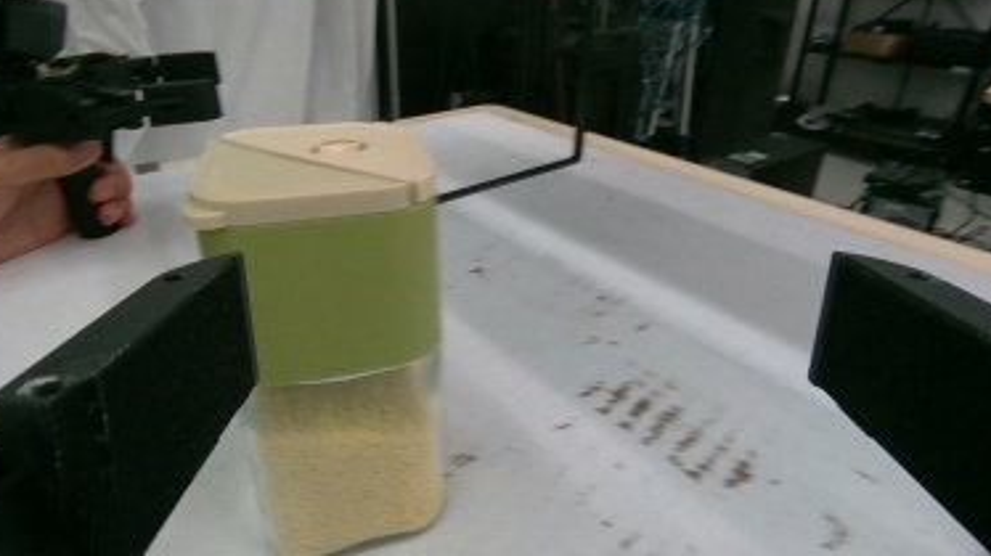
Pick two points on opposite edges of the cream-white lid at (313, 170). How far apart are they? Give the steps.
Real span ≈ 6.0 cm
Edge pixels: (191, 183), (431, 159)
Span in the image = sqrt((431 - 191)^2 + (183 - 159)^2) = 241 px
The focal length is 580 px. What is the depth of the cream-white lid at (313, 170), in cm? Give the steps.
Distance from the camera = focal length * real span / span in the image = 580 * 6.0 / 241 = 14.4 cm
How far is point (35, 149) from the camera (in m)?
0.325
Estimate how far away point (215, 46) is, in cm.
162.1
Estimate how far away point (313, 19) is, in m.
1.669
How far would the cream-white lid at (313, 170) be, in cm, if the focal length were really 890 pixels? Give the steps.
Distance from the camera = focal length * real span / span in the image = 890 * 6.0 / 241 = 22.2 cm
